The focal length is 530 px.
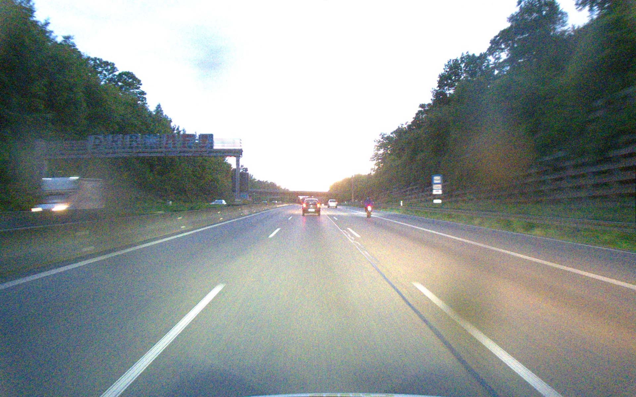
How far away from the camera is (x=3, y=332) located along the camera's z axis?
6.04 m

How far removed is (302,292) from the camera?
8565 mm

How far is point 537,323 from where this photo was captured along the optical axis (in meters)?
6.54

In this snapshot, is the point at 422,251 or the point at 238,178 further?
the point at 238,178

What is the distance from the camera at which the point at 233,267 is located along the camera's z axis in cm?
1166

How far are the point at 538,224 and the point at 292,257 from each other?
1561cm

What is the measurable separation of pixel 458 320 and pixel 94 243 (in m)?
11.3

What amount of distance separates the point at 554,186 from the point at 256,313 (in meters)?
29.2

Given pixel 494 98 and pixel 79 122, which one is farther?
pixel 79 122

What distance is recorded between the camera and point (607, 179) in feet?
86.7

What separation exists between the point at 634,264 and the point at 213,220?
24024 mm

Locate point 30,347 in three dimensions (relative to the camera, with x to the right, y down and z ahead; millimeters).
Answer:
(-2923, 1449, 5338)

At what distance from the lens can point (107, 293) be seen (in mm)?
8429

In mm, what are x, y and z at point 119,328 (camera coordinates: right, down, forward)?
(-2351, 1468, 6175)

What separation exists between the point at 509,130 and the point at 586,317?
122 ft

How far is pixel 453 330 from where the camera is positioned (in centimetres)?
623

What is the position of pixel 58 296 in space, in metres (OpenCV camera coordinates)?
(-4.01, 1.47, 8.10)

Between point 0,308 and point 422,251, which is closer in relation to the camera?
point 0,308

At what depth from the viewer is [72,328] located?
6210mm

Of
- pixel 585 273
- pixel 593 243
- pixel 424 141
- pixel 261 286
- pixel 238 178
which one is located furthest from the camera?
pixel 424 141

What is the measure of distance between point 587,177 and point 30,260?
1040 inches

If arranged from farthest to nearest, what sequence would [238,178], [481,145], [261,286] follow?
[238,178]
[481,145]
[261,286]

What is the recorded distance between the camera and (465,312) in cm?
714
